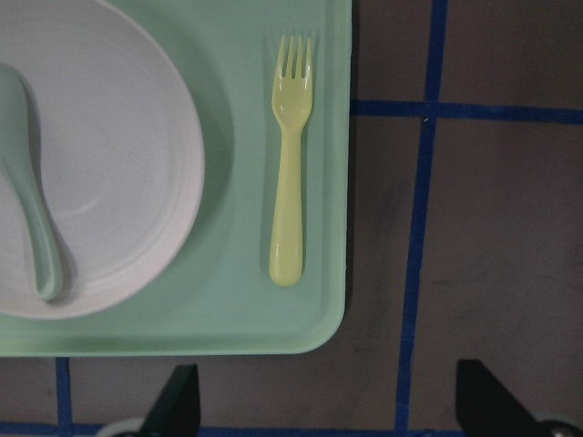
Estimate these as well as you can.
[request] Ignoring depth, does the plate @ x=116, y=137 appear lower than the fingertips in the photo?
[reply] No
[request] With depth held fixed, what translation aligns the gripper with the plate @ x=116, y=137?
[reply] Left: 125 mm / up: 99 mm
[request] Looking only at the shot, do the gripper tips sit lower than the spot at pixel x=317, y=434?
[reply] No
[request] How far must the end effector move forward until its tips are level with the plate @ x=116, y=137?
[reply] Roughly 117 mm
